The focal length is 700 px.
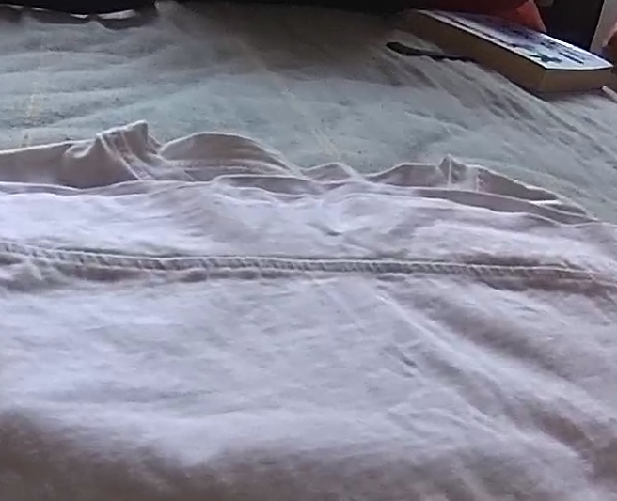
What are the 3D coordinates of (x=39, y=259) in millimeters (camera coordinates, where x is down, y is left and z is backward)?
(1, 94, -235)

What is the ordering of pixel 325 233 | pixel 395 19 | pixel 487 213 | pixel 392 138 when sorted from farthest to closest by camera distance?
pixel 395 19 > pixel 392 138 > pixel 487 213 > pixel 325 233

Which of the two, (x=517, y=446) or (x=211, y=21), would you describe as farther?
(x=211, y=21)

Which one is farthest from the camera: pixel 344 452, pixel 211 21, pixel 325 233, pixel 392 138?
pixel 211 21

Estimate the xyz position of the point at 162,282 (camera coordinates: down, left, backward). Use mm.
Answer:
(11, 51, -244)

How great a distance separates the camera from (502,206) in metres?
0.365

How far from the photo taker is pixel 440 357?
9.44 inches

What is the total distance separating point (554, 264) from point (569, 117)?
0.386 metres

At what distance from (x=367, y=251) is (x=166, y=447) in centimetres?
13.5

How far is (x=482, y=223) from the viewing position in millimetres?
333

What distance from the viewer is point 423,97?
53.6cm

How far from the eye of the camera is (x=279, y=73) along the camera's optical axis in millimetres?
506

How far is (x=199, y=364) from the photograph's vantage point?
21.3 cm

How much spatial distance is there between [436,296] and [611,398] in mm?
79

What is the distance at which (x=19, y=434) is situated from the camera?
166mm

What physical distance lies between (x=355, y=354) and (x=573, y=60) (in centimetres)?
74.0

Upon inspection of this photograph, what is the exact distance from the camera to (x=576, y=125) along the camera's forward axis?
0.637m

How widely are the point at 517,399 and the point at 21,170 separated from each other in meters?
0.228

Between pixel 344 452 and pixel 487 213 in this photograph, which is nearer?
pixel 344 452

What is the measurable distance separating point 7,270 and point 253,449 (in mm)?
108

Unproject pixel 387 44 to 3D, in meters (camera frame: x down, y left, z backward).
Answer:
(-0.205, -0.081, -0.677)

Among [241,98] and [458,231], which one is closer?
[458,231]

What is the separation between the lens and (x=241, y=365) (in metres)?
0.218
